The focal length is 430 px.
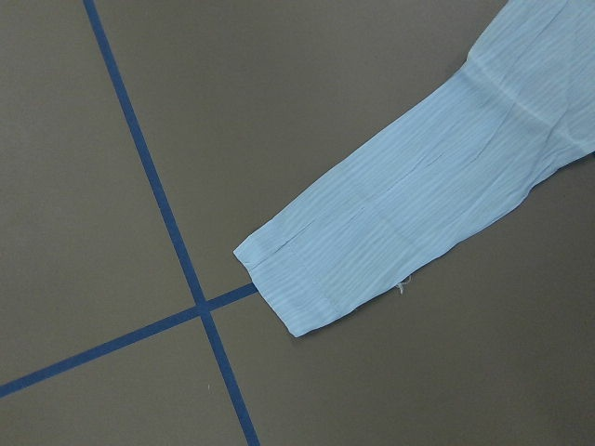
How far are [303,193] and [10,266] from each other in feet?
0.94

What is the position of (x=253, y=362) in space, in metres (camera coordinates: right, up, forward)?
(-0.041, -0.126, 0.397)

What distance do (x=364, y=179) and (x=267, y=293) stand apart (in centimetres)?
14.1

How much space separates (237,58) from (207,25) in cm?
4.7

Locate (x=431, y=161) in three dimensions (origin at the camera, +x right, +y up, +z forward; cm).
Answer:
(12.7, 6.1, 41.2)

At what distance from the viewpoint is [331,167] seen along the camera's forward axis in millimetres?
415

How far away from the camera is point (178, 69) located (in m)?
0.43

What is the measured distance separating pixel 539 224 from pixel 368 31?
9.78 inches

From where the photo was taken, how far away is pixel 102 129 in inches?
16.71

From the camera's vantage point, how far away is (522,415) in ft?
1.26

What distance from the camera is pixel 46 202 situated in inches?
16.43

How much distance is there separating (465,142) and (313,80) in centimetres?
15.8

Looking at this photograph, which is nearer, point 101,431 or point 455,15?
point 101,431

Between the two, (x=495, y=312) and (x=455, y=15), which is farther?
(x=455, y=15)

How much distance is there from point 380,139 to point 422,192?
64 mm

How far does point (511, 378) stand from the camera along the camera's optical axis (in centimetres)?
38.8

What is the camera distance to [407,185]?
1.341 ft

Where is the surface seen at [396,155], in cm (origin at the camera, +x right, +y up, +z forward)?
(9.4, 6.7, 41.2)

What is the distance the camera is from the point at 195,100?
425 mm

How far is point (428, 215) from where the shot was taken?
0.41m
